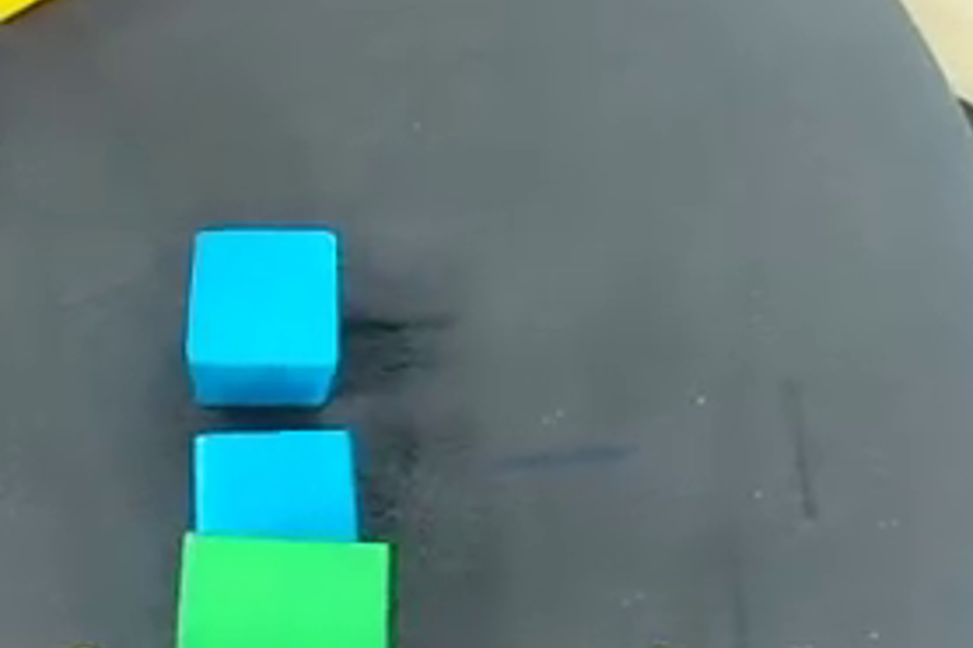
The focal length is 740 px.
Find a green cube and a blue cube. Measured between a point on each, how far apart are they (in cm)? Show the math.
Green cube: pixel (281, 621), depth ≈ 10.1 cm
Blue cube: pixel (264, 288), depth ≈ 14.7 cm
Gap in the image plane ≈ 5.5 cm
Depth gap = 14.7 - 10.1 = 4.6 cm
Straight-line distance = √(gap in the image plane² + depth gap²) = √(5.5² + 4.6²) = 7.2 cm
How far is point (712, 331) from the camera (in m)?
0.20
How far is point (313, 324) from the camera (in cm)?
14.7
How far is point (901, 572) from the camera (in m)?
0.19
